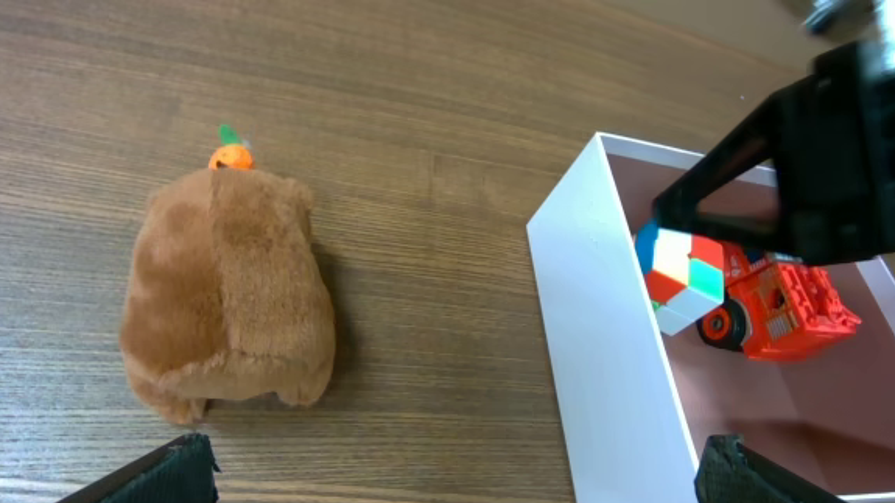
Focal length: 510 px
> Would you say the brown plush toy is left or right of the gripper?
left
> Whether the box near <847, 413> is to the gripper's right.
Yes
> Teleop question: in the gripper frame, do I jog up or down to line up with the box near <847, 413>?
down
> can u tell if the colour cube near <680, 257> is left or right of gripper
right
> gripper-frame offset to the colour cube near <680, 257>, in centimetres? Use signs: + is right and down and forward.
13.5, 4.9, 20.9
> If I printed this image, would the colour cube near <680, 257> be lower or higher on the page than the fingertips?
Higher
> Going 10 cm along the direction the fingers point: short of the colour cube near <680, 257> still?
Yes
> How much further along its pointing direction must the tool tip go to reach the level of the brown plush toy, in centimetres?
8.1
